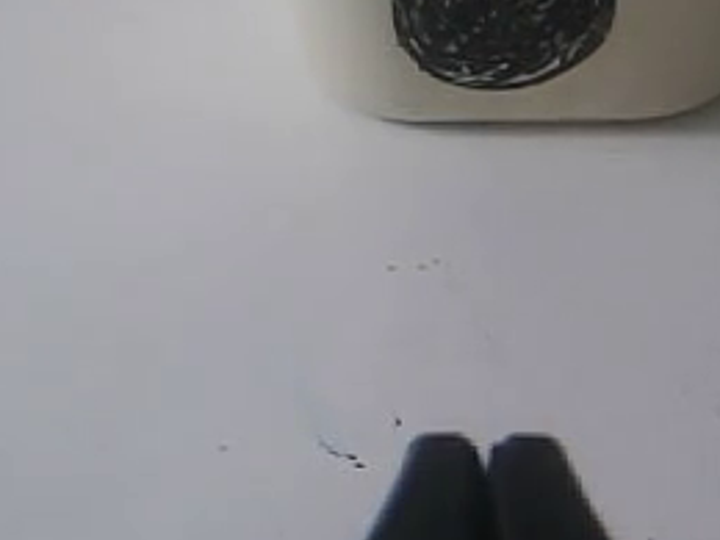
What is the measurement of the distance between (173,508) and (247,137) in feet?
0.514

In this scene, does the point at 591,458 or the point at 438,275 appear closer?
the point at 591,458

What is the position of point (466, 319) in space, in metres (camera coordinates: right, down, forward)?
(0.029, 0.013, 0.368)

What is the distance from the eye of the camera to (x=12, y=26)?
51.9 cm

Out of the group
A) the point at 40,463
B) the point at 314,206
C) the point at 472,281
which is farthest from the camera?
the point at 314,206

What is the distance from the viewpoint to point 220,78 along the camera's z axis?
1.567ft

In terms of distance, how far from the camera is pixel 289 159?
435 millimetres

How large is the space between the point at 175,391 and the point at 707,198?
6.52 inches

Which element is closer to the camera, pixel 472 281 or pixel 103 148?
pixel 472 281

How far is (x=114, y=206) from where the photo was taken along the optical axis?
1.392 feet

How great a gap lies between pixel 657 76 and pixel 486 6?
0.061 m

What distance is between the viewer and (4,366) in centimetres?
37.1

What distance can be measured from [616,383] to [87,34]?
26.0cm

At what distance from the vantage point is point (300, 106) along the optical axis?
45.9cm

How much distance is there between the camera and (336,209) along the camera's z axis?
41.4 centimetres

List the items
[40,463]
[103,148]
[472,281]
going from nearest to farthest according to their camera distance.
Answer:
[40,463]
[472,281]
[103,148]

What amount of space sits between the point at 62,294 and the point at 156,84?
0.369ft

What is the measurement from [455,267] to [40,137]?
15.5cm

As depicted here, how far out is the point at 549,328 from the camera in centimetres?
36.4

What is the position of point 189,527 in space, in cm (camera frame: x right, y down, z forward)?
(-3.8, 5.9, 32.2)

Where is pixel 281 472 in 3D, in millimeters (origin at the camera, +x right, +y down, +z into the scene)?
(-18, 48, 332)

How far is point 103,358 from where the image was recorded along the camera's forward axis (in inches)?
14.54

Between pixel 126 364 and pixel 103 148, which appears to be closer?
pixel 126 364
